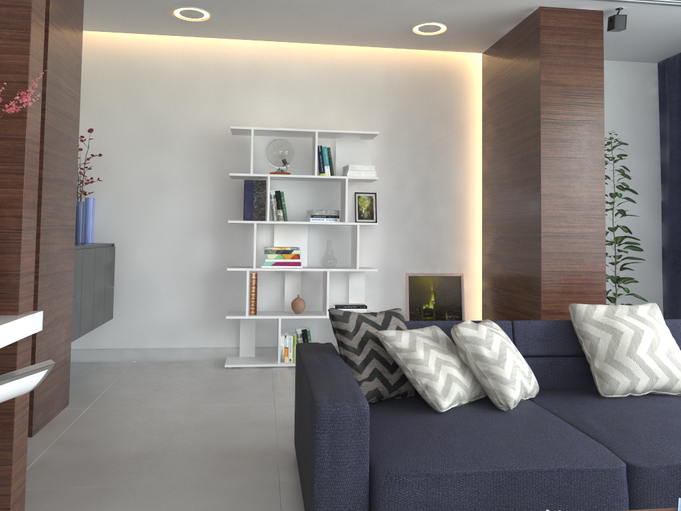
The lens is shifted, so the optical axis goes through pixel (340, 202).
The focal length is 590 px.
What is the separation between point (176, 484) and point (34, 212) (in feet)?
4.11

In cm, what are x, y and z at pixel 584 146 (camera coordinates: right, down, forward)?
(163, -38, 392)

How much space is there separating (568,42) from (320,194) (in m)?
2.17

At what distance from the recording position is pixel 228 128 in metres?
4.77

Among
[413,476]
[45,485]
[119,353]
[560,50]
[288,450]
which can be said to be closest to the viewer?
[413,476]

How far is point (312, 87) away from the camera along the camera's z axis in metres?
4.88

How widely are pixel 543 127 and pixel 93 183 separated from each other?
3.38 metres

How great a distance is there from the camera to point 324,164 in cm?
464

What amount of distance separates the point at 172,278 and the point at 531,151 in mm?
2873

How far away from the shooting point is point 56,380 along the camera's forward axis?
320cm

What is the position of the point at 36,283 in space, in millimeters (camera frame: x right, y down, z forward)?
(-1501, 396, 2904)

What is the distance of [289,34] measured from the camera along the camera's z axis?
15.0ft

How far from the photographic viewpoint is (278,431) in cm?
300

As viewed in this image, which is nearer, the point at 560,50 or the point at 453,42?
the point at 560,50

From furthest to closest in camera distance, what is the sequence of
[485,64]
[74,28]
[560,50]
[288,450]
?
1. [485,64]
2. [560,50]
3. [74,28]
4. [288,450]

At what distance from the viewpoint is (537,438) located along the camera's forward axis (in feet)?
6.71

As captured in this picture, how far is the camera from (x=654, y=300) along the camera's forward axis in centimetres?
506

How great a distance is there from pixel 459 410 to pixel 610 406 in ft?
2.15

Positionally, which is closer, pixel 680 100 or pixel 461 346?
pixel 461 346

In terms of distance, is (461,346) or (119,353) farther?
(119,353)

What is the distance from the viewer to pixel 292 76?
4.86 meters

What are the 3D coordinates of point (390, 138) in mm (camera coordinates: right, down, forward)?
(417, -547, 4944)

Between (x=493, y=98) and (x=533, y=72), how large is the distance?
709mm
